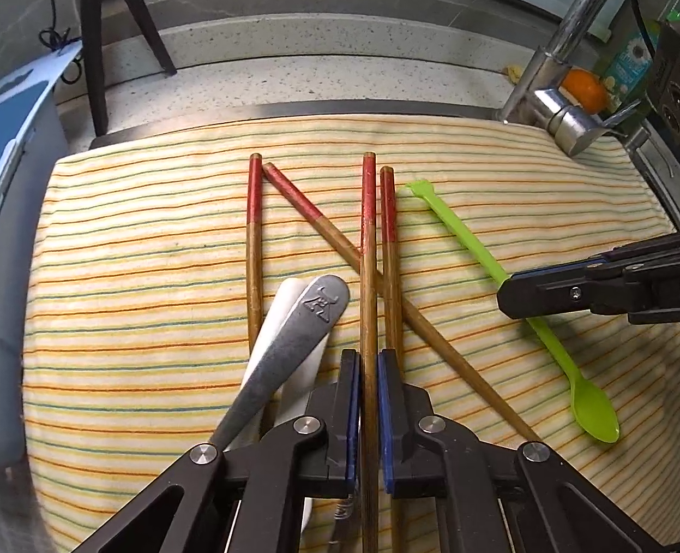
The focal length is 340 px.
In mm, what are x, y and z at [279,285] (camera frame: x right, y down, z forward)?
(-28, 4, 151)

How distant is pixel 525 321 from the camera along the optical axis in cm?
15.4

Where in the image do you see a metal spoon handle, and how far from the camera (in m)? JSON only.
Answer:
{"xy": [287, 341], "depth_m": 0.119}

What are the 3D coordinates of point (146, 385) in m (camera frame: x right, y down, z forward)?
(-0.085, 0.047, 0.123)

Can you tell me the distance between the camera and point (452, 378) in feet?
0.46

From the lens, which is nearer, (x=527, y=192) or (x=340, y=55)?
(x=527, y=192)

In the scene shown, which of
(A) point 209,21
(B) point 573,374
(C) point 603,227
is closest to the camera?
(B) point 573,374

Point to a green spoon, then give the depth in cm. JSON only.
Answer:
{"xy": [488, 270], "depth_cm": 15.2}

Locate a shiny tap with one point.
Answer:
(587,19)

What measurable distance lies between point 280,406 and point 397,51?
1.227ft

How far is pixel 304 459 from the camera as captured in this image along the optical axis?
7.3 cm

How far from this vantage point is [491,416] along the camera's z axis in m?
0.13

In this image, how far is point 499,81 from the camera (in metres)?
0.34

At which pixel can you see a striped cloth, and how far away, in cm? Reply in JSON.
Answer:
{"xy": [156, 248], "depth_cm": 15.0}

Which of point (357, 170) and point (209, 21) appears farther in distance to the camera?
point (209, 21)

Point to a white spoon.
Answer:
[287, 303]

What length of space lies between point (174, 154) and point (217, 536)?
19.2cm

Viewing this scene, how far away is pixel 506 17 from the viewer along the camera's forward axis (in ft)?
0.94

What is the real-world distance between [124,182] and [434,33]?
34.8 centimetres

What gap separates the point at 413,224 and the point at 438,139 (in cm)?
7.9

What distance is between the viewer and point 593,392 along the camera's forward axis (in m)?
0.13

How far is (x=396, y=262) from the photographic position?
152mm
